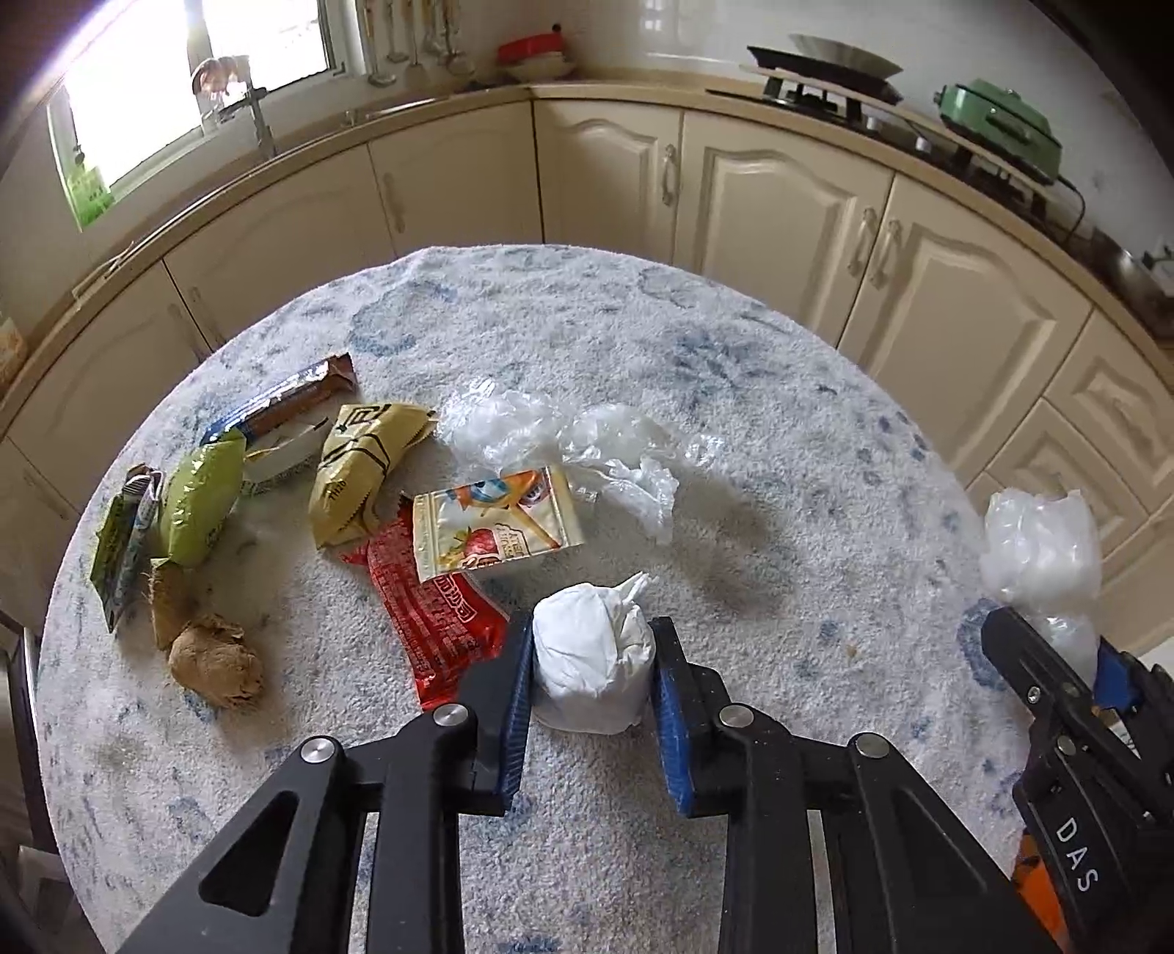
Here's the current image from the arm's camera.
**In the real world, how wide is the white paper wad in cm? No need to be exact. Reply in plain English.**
3 cm, roughly.

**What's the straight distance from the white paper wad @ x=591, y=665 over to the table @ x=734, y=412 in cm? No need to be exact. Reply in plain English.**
It comes to 14 cm.

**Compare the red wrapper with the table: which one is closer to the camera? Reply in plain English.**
I'd say the red wrapper.

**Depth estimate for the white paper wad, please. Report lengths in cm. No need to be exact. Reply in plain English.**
Somewhere near 10 cm.

